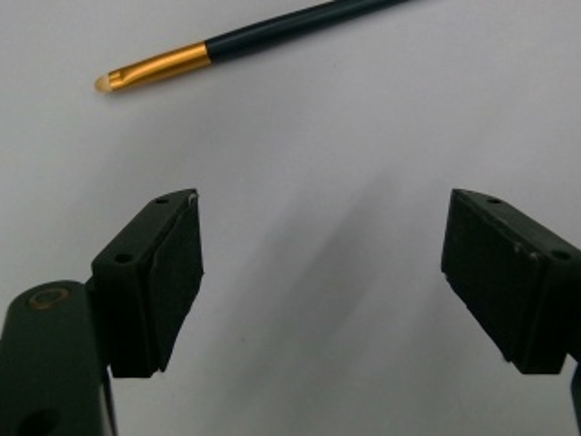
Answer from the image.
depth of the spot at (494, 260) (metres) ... 0.081
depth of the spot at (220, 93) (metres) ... 0.138
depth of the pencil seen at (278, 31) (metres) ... 0.132
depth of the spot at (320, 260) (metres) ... 0.137
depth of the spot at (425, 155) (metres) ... 0.135
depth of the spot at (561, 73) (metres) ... 0.132
